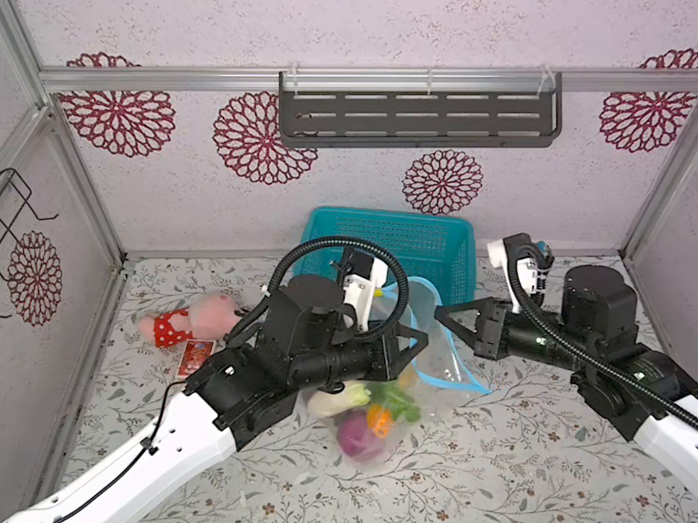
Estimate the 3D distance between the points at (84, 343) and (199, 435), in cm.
80.0
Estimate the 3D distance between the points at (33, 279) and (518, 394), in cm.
90.2
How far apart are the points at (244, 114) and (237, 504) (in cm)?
69.6
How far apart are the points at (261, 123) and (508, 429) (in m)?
0.729
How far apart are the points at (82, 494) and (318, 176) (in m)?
0.829
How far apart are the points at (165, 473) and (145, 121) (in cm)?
78.5
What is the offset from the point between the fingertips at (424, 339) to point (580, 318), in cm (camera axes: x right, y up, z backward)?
14.4, 2.8, 11.5
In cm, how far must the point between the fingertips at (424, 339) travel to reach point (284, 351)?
22.3
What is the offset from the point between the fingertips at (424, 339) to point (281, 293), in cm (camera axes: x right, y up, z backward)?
-15.5, 5.2, 17.0
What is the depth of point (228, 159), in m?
1.094
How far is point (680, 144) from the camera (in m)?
1.055
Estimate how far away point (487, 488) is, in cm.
89.8
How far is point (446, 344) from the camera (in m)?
0.693
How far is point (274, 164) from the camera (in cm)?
110.4
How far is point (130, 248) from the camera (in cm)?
128.5
